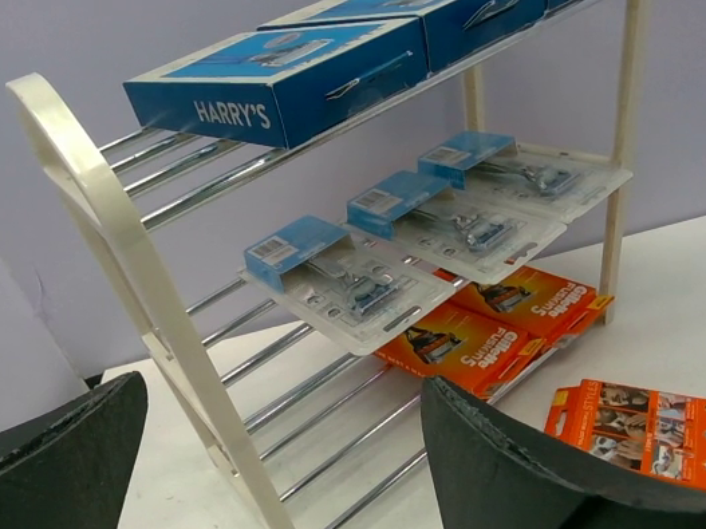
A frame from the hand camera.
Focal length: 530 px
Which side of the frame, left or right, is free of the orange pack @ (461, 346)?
Left.

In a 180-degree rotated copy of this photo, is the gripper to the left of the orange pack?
No.

